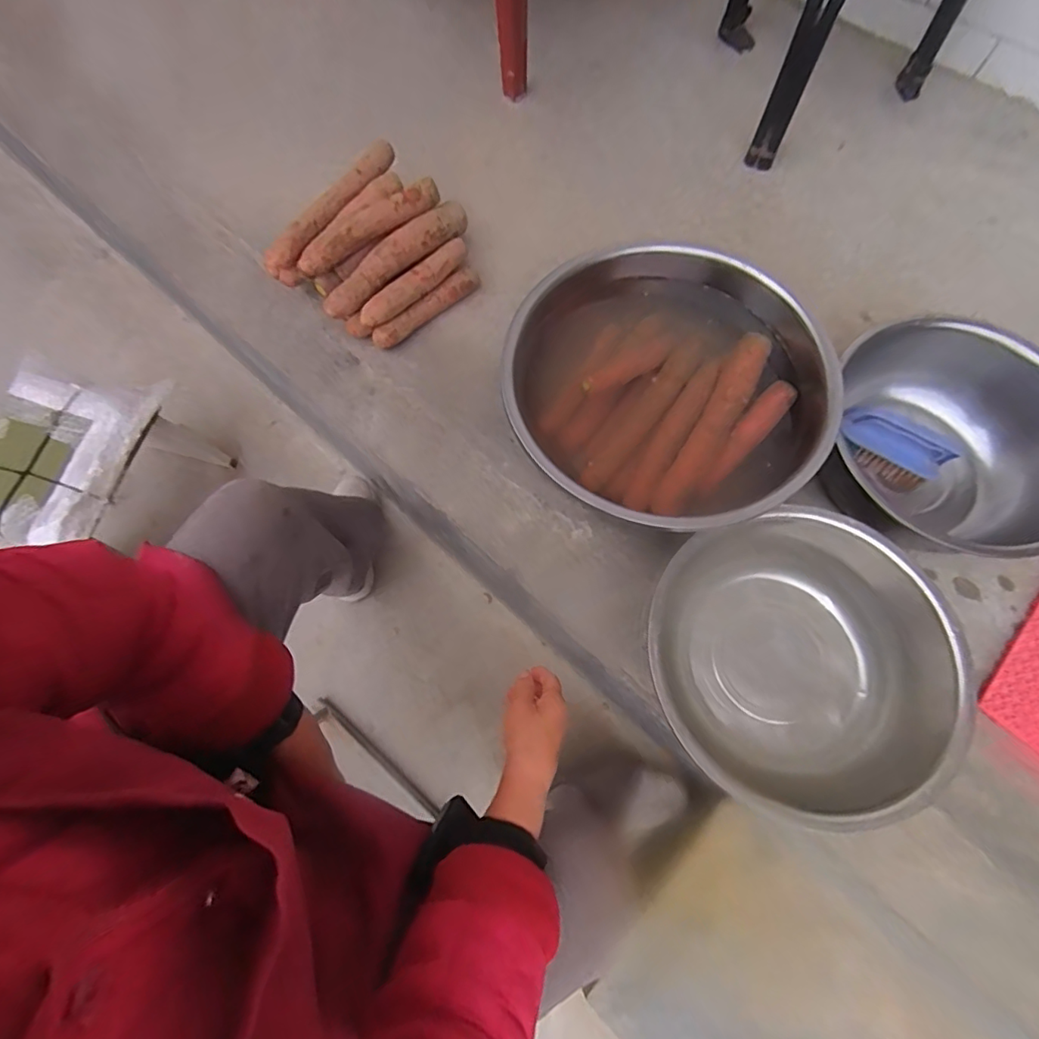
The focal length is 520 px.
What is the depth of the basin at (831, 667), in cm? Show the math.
Edge pixels: (649, 667), (971, 667)
Real span across the view ≈ 34.4 cm
Span in the image = 971 - 649 = 322 px
Distance = focal length × real span / span in the image = 520 × 34.4 / 322 = 55.6 cm
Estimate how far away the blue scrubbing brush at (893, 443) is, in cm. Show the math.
Edge pixels: (841, 423), (938, 473)
Real span across the view ≈ 13.9 cm
Span in the image = √((938 - 841)² + (473 - 423)²) = 109 px
Distance = focal length × real span / span in the image = 520 × 13.9 / 109 = 66.3 cm
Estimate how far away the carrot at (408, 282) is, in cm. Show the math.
Edge pixels: (361, 323), (465, 247)
Real span across the view ≈ 18.1 cm
Span in the image = √((465 - 361)² + (323 - 247)²) = 129 px
Distance = focal length × real span / span in the image = 520 × 18.1 / 129 = 73.0 cm
